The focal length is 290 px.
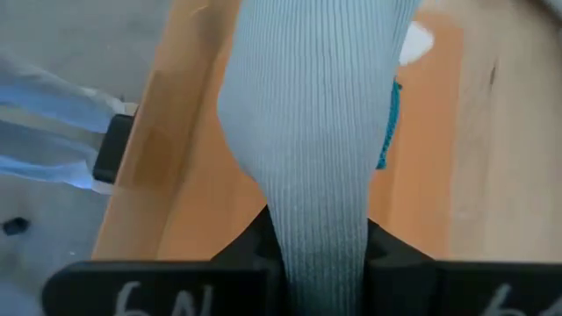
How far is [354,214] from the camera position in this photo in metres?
0.067

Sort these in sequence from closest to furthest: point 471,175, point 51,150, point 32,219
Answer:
1. point 471,175
2. point 51,150
3. point 32,219

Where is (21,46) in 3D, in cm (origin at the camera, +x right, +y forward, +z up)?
(-101.4, 110.8, 43.9)

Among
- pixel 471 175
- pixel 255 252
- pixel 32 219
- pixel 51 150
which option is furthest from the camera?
pixel 32 219

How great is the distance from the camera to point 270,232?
7.0cm

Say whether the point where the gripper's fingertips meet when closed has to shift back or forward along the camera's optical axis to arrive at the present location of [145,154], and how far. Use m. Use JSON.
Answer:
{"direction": "forward", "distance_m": 0.084}

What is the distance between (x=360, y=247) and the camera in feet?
0.214

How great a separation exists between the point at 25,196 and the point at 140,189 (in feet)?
3.835

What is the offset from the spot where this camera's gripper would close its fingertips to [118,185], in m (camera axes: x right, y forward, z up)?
(-0.109, 0.064, 0.002)

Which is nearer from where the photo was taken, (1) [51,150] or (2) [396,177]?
(2) [396,177]

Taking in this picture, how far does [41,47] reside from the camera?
1.103 meters

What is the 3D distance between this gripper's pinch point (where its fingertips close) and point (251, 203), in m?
0.122

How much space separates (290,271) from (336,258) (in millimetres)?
11

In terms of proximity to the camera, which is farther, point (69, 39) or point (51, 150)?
point (69, 39)

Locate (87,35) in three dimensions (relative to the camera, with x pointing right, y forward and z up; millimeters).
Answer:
(-759, 1108, 485)

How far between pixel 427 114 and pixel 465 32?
88 mm

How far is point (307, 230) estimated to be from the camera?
6.7 cm

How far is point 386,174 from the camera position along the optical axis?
0.226 m

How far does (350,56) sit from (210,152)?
185 mm

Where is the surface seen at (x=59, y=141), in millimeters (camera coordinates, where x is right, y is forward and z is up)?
(-619, 790, 49)

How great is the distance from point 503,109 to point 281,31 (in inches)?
9.69

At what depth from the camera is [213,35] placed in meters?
0.258

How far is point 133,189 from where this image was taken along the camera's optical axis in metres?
0.187

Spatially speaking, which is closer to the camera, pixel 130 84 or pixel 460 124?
pixel 460 124

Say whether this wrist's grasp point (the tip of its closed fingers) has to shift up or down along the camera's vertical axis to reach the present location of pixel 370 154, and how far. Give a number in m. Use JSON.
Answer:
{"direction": "up", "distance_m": 0.020}

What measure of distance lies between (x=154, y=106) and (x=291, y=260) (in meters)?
0.172

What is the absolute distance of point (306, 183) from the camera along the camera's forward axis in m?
0.068
